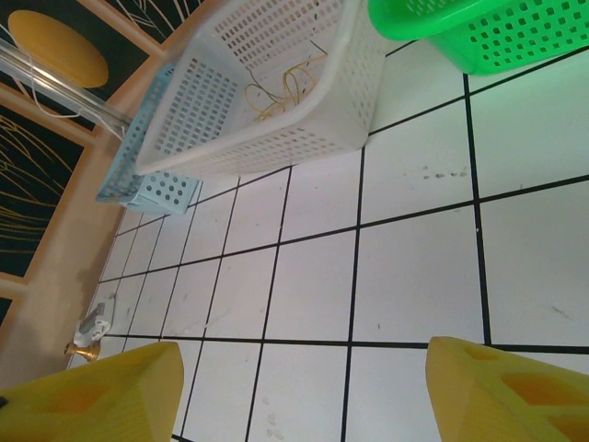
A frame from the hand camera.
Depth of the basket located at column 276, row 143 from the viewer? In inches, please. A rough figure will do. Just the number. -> 13
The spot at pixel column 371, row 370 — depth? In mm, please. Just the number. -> 261
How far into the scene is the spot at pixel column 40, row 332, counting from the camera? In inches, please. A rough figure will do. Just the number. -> 27
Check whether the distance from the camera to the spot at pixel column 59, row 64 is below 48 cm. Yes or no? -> no
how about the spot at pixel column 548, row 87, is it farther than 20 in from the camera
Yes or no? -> no
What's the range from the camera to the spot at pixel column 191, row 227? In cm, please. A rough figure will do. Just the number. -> 54
